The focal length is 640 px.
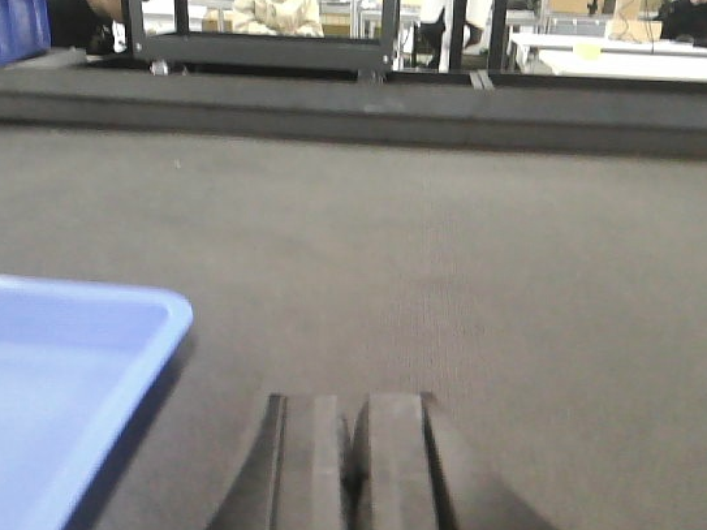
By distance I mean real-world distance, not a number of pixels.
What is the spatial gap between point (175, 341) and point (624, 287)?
0.373 meters

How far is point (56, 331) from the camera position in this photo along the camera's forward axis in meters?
0.433

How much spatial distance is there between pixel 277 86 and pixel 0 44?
2.530ft

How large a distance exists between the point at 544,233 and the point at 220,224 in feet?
1.083

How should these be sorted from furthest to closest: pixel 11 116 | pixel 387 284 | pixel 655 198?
pixel 11 116, pixel 655 198, pixel 387 284

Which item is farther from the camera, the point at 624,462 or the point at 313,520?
the point at 624,462

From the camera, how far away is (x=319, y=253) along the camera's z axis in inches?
23.50

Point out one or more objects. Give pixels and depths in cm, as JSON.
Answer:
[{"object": "blue tray", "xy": [37, 388], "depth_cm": 38.9}]

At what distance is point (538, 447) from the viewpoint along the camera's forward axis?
1.173 feet

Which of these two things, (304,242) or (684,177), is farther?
(684,177)

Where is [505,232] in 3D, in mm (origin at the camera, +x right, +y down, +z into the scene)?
(155, -33, 657)

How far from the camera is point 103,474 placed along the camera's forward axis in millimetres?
330

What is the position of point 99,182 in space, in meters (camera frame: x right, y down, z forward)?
(-0.301, -0.098, 0.764)

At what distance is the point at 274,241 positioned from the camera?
0.620 meters

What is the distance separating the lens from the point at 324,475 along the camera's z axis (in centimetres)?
8.7

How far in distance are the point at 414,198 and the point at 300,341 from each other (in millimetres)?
340

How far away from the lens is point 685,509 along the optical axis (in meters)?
0.318

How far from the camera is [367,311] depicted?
498 mm
